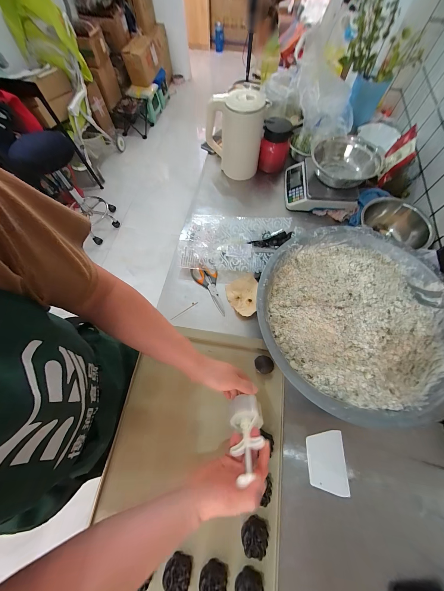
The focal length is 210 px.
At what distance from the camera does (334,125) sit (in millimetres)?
800

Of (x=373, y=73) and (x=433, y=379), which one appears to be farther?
(x=373, y=73)

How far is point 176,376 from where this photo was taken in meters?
0.56

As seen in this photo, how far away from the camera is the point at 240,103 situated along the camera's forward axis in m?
0.69

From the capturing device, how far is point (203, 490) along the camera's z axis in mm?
344

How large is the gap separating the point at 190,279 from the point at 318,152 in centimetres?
66.9

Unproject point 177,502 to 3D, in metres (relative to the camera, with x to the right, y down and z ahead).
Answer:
(-0.070, 0.324, 0.330)

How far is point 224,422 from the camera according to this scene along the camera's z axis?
0.51 m

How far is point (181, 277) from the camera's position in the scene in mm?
679

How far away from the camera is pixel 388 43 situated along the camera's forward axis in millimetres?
698

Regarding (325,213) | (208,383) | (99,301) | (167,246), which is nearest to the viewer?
(99,301)

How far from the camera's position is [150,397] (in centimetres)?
54.0

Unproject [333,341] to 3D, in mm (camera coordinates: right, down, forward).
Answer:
(272, 111, 515)

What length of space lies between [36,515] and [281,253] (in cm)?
73.8

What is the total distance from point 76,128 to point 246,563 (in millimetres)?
3102

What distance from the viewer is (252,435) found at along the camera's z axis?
40.0 centimetres

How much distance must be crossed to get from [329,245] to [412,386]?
406 mm

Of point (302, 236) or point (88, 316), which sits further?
point (302, 236)

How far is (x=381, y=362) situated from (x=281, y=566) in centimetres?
47.6

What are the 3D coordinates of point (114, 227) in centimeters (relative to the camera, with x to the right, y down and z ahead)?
(-95.1, -60.5, 187.2)

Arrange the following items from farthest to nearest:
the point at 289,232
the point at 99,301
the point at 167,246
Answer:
the point at 167,246, the point at 289,232, the point at 99,301

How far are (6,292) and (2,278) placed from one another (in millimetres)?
16
